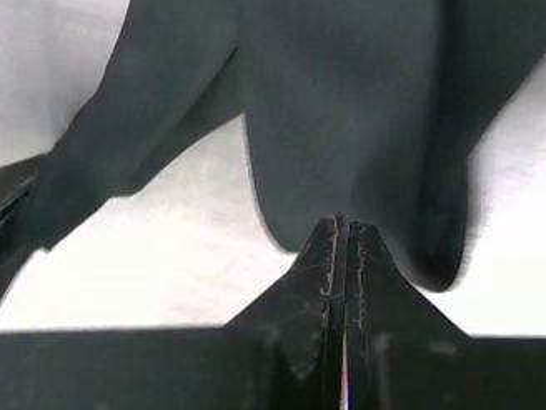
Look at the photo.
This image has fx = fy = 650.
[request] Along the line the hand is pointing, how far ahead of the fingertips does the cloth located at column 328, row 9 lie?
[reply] About 5.1 centimeters
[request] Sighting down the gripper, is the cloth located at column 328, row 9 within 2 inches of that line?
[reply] Yes
